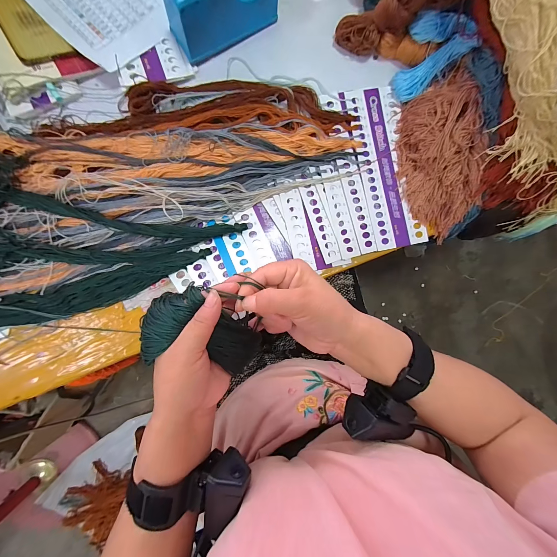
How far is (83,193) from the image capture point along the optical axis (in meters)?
0.325

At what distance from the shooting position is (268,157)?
350 millimetres

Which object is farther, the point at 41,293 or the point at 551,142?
the point at 41,293

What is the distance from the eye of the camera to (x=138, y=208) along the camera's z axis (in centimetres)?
33.7

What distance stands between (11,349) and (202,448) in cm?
33.7

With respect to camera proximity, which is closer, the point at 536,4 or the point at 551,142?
the point at 536,4

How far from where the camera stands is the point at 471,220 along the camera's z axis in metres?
0.360

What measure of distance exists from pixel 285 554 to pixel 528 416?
23.2 centimetres

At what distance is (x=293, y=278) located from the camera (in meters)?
0.215

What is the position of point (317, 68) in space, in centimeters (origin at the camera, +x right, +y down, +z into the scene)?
(5.8, -31.2, 37.2)

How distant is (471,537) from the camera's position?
0.141 meters

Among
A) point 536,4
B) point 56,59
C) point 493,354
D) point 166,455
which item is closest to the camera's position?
point 166,455

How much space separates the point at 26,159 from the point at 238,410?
0.425 meters

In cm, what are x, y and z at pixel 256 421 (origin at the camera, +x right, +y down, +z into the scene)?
(-2.7, 17.8, 31.4)

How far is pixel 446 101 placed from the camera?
32.8 centimetres

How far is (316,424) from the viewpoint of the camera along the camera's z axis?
29.0 centimetres

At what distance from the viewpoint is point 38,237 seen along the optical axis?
33.3 cm

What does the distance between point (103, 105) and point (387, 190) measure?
42.4 cm

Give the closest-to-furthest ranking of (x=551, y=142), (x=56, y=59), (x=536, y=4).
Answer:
(x=536, y=4) → (x=551, y=142) → (x=56, y=59)

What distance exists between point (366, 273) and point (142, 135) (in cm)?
84.3

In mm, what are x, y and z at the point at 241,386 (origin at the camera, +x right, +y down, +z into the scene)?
(-55, 163, 379)

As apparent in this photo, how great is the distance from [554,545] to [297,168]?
1.323ft

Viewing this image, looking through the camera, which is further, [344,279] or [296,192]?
[344,279]
